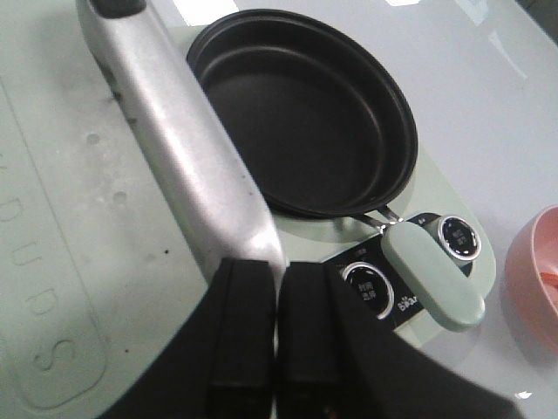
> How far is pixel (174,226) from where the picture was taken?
Pixel (174,226) has a depth from the camera of 0.189 meters.
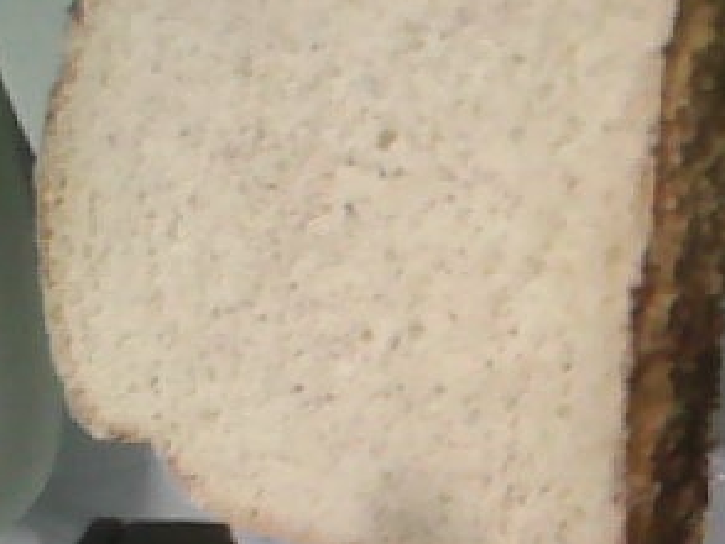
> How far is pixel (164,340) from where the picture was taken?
Pixel (164,340) has a depth from the camera of 0.205 meters.
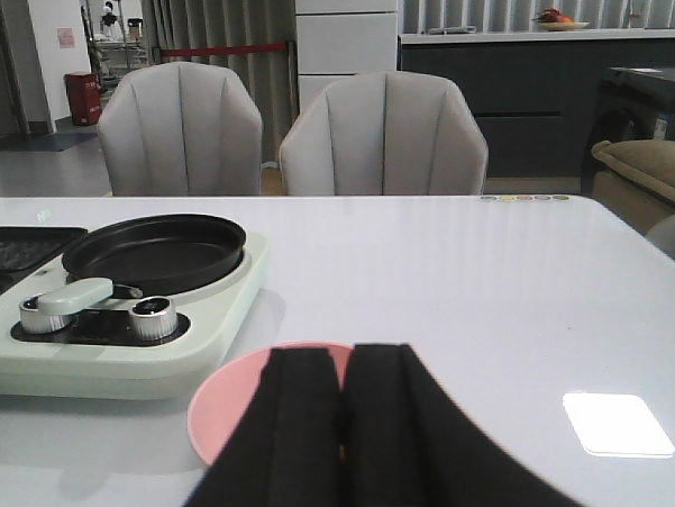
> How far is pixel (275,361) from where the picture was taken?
Pixel (275,361) has a depth from the camera of 0.107 meters.
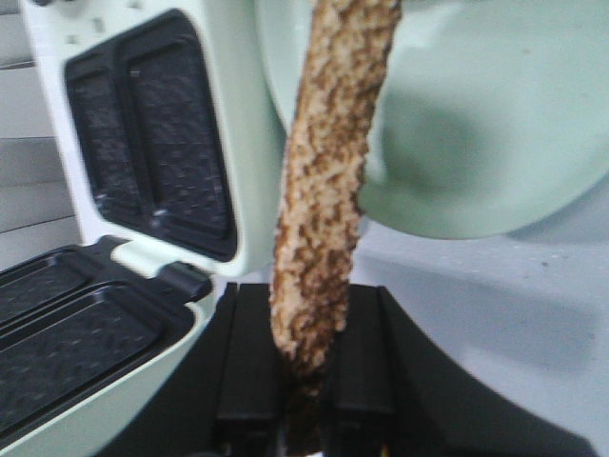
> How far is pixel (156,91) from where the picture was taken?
Pixel (156,91) has a depth from the camera of 0.287 meters.
